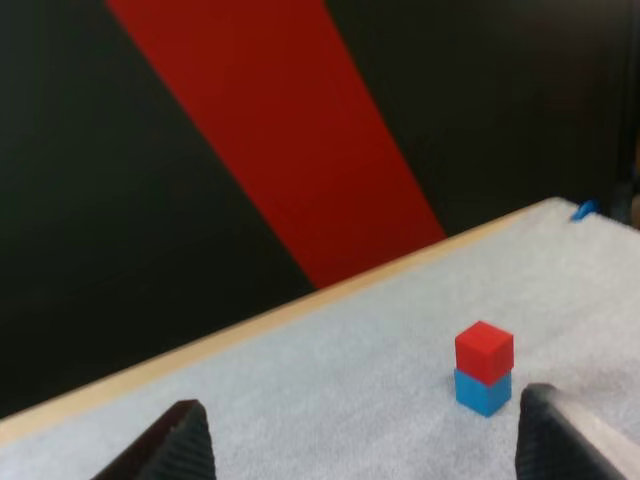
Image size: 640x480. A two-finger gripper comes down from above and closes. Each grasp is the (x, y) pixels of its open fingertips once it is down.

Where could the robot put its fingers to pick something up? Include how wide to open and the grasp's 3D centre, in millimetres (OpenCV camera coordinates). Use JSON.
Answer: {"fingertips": [[439, 356], [526, 378]], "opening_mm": 83, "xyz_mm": [136, 106, 559]}

